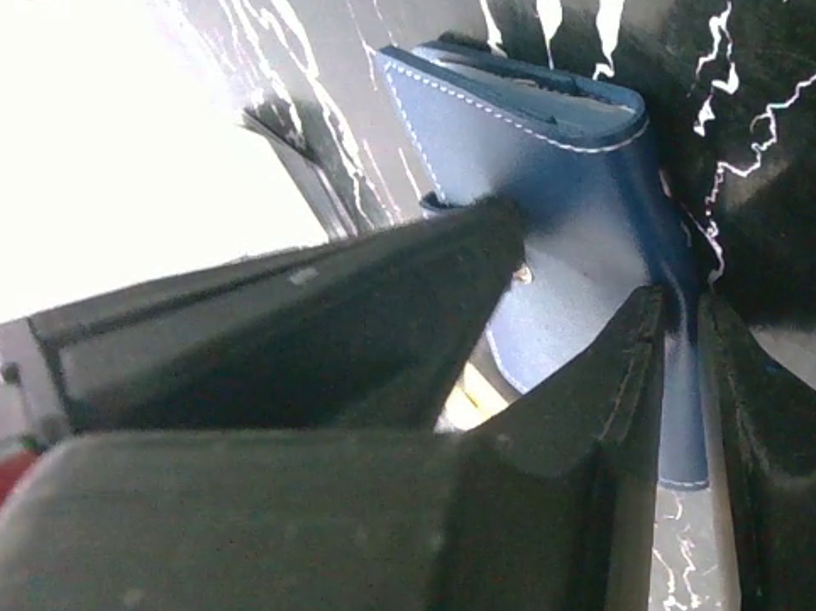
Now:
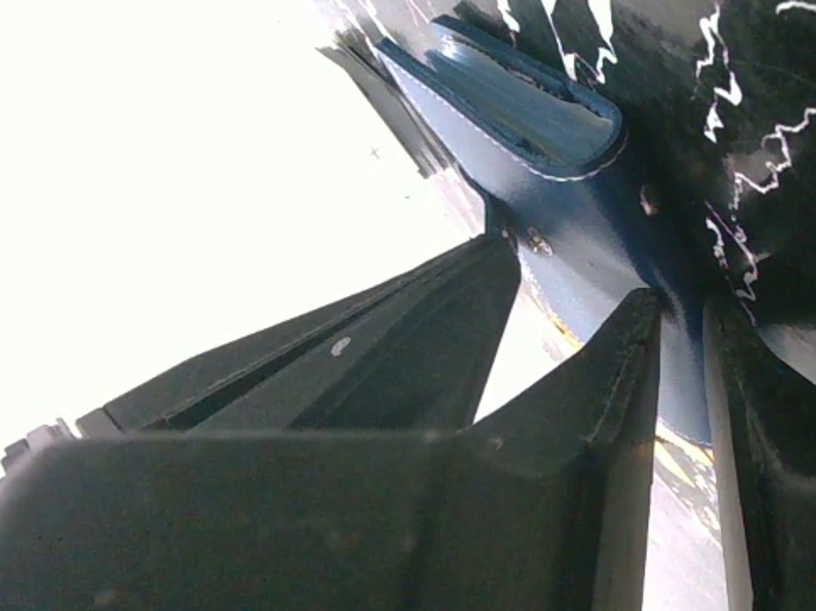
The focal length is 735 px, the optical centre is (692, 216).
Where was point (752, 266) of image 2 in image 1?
[719, 261]
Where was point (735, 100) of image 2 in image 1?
[731, 89]
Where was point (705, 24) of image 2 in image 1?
[714, 22]
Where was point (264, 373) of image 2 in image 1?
moved
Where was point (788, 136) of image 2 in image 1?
[777, 113]
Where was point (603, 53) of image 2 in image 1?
[600, 68]
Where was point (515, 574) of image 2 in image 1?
on the gripper
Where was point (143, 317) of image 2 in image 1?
out of view
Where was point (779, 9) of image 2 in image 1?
out of view
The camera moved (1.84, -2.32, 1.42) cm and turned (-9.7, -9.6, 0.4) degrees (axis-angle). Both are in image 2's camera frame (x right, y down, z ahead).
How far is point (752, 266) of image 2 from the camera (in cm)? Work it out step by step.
Same point in image 1: (719, 261)
Lens distortion: small
Corrected for the turn = (719, 261) rotated by (9.7, 9.6, -0.4) degrees = (845, 135)
Shift in y = 135 - 266 = -131 px
Pixels from centre = 135 - 216 = -81 px
Depth = (focal length · move down - pixels from centre · move ahead) / shift = (735 · (-2.32) - (-81) · 1.42) / (-131) = (-1705.2 - (-115.02)) / (-131) = -1590.18 / (-131) = 12.1 cm
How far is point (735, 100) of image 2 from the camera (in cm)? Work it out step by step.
Same point in image 1: (731, 89)
Lens distortion: small
Corrected for the turn = (731, 89) rotated by (9.7, 9.6, -0.4) degrees = (860, -50)
Shift in y = -50 - 100 = -150 px
Pixels from centre = -50 - 216 = -266 px
Depth = (focal length · move down - pixels from centre · move ahead) / shift = (735 · (-2.32) - (-266) · 1.42) / (-150) = (-1705.2 - (-377.72)) / (-150) = -1327.48 / (-150) = 8.8 cm
